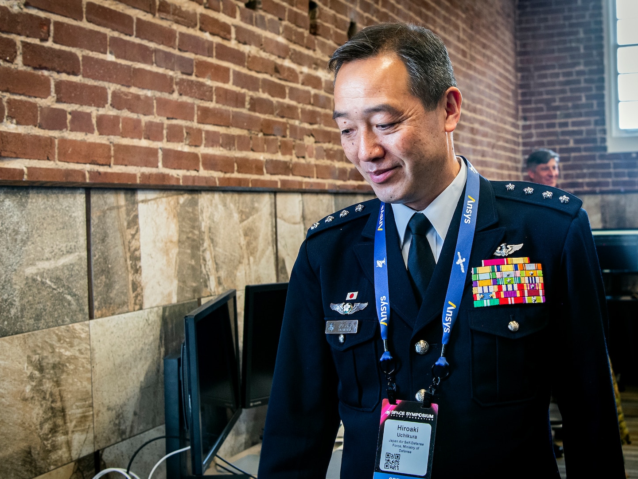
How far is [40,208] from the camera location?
70.8 inches

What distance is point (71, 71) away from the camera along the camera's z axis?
190cm

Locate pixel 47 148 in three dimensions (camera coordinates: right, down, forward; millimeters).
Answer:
(-815, -272, 1822)

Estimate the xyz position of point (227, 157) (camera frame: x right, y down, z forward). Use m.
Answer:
(-0.39, -0.35, 2.57)

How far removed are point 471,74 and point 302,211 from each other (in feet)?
9.49

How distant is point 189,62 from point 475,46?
373 centimetres

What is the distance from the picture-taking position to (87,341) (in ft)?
6.31

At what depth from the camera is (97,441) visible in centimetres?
196

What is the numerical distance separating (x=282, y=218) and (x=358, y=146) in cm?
183

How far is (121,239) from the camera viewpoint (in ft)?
6.78

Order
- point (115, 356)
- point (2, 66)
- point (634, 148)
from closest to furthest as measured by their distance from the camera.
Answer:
point (2, 66) → point (115, 356) → point (634, 148)

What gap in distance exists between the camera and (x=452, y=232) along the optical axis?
3.86ft

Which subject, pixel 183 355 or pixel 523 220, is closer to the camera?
pixel 523 220

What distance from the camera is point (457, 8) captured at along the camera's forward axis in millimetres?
5019

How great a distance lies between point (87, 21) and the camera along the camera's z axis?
1.95 metres

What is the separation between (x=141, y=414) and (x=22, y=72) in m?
1.18

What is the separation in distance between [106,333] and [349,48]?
4.36 ft

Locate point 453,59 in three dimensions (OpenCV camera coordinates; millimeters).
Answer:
(1088, -1454, 4849)

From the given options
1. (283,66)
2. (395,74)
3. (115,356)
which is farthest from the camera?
(283,66)

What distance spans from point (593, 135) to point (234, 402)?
213 inches

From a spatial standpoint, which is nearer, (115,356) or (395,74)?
(395,74)

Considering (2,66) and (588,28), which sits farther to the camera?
(588,28)

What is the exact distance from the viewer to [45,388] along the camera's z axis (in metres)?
1.79
